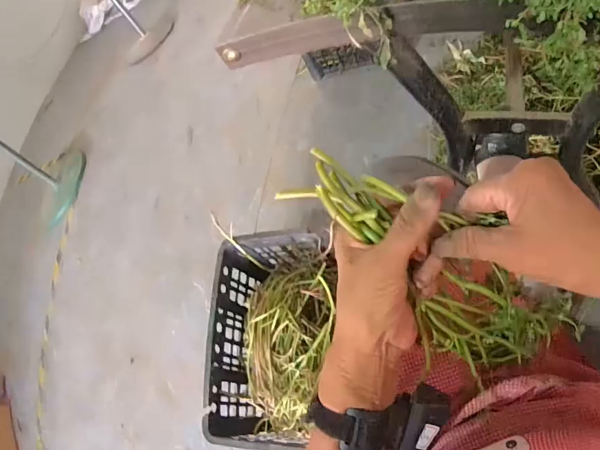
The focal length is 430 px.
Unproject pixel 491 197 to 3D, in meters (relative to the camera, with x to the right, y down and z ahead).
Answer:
(0.112, -0.019, 0.234)

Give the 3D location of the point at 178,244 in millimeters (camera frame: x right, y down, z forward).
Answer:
(-454, 54, 1527)

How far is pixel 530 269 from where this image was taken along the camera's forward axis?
0.211 metres

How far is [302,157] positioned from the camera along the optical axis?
1421mm

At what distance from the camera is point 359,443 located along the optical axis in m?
0.268

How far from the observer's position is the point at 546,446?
0.211 m

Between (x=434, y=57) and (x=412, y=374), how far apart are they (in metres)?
1.346

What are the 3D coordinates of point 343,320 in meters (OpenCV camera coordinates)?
(0.028, 0.063, 0.278)

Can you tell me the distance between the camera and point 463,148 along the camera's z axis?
70.8cm

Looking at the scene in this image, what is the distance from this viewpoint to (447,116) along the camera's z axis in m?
0.655

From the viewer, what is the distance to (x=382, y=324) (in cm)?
26.5

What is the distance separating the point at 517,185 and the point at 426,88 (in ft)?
1.398

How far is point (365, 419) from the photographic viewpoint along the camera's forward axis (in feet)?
0.891

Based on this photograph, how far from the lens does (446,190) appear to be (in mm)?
264
